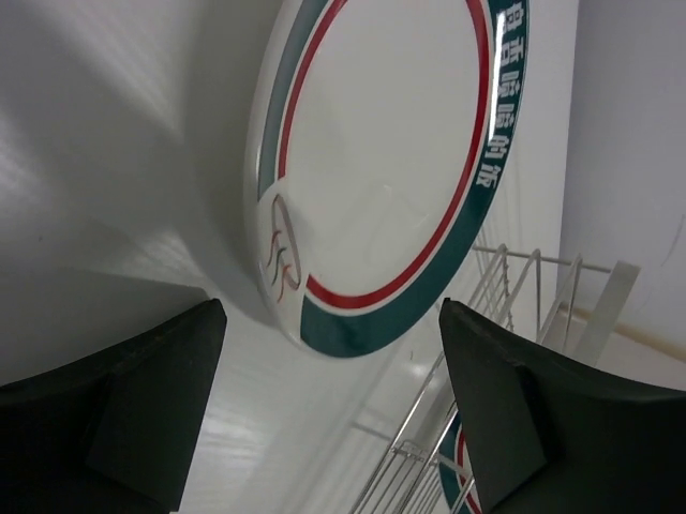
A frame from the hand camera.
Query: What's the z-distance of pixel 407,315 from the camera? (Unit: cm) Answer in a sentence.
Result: Measured from the camera, pixel 407,315 is 24.2 cm away.
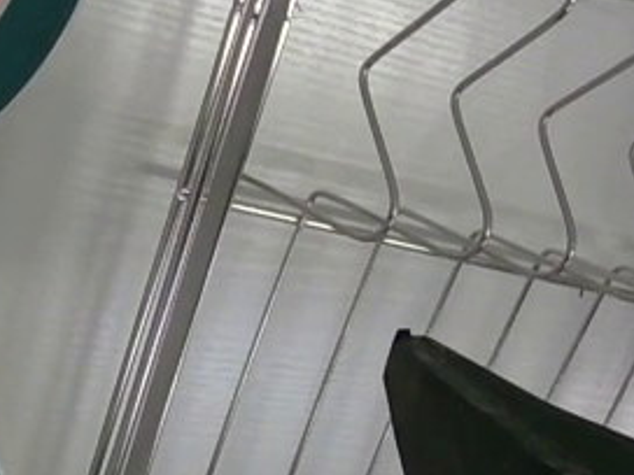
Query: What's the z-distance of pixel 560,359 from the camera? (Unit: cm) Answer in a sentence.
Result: Measured from the camera, pixel 560,359 is 38.3 cm away.
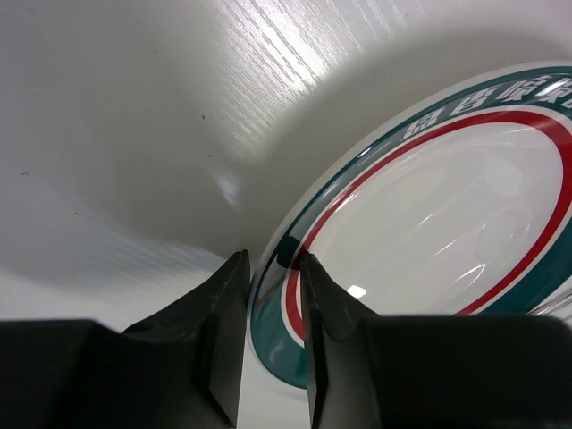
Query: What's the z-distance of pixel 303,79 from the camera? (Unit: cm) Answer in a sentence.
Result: Measured from the camera, pixel 303,79 is 10.8 cm away.
